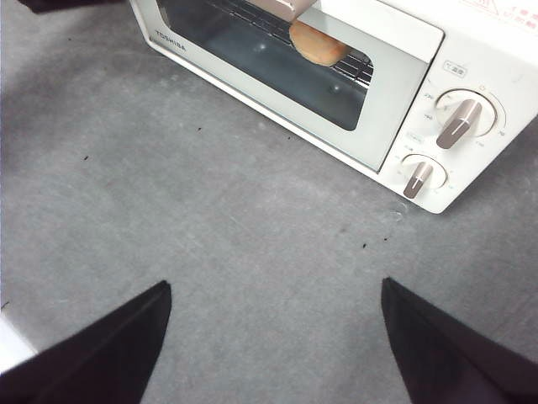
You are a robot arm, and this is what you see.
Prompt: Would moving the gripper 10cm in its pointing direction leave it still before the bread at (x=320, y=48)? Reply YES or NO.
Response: YES.

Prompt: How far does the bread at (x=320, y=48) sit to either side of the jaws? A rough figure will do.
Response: 4cm to the right to line up with the bread at (x=320, y=48).

